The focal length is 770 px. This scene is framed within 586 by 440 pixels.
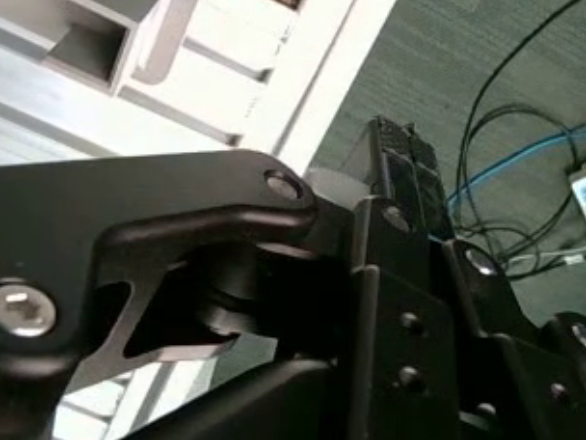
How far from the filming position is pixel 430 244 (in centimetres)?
12.7

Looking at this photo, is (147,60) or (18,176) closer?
(18,176)

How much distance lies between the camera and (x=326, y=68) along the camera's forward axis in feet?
1.209

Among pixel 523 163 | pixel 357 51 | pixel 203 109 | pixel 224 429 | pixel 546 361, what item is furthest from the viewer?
pixel 523 163

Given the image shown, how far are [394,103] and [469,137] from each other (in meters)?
0.148

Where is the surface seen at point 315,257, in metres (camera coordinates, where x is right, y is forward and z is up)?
(0.003, 0.113, -0.006)

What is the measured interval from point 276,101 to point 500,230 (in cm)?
110.8

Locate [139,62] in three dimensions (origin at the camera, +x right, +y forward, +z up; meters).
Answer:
(-0.072, 0.367, 0.074)

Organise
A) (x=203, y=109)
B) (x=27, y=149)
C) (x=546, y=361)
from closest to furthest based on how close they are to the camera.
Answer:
(x=546, y=361) → (x=203, y=109) → (x=27, y=149)

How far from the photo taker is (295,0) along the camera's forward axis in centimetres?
35.6

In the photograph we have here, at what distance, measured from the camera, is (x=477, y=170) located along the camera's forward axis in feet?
4.434

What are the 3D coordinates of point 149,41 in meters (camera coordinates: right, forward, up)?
(-0.065, 0.356, 0.082)

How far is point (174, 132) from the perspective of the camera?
0.398 metres

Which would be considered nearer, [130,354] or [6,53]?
[130,354]

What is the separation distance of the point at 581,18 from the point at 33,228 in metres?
1.246

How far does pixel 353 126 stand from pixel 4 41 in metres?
0.985

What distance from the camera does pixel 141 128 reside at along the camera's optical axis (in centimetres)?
39.9

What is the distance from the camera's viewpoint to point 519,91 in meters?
1.263

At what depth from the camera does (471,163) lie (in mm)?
1346

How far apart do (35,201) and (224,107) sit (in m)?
0.304

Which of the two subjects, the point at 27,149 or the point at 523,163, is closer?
the point at 27,149

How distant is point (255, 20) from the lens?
36.0cm
